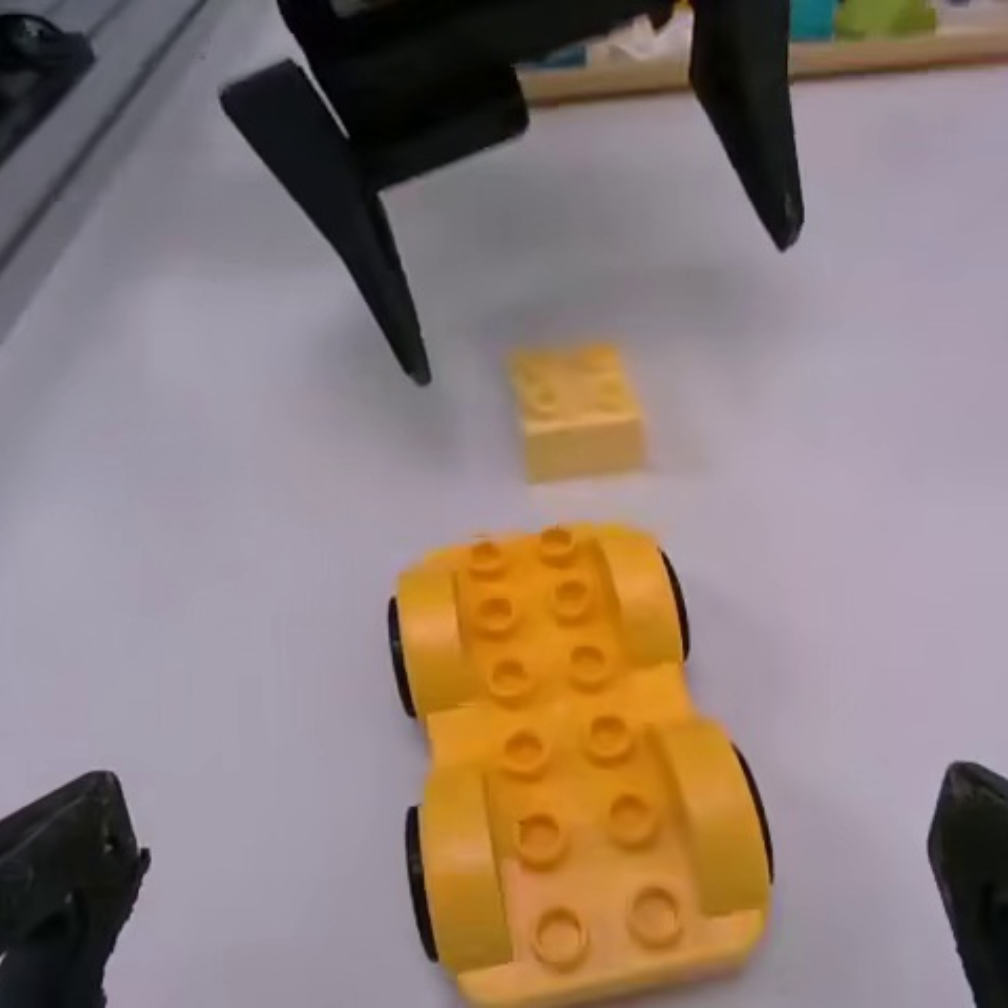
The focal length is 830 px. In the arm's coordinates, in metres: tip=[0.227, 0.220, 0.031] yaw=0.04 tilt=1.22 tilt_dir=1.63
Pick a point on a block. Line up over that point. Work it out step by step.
Block: pixel (578, 410)
Where the gripper would land: (554, 946)
Gap right in the picture: about 0.009 m
Gap up in the picture: about 0.130 m
Picture right, in the arm's axes = (cos(yaw), sin(yaw)) = (cos(0.04), sin(0.04)) = (0.999, 0.040)
Picture up, in the arm's axes = (-sin(yaw), cos(yaw)) = (-0.040, 0.999)
Move = gap right * picture right + gap up * picture up = 0.009 * (0.999, 0.040) + 0.130 * (-0.040, 0.999) = (0.004, 0.130) m
New position = tip + move = (0.227, 0.220) + (0.004, 0.130) = (0.231, 0.350) m
Distance to move = sqrt(0.004^2 + 0.130^2) = 0.130 m
Already lined up (within 0.02 m)? 0.130 >= 0.02, so no
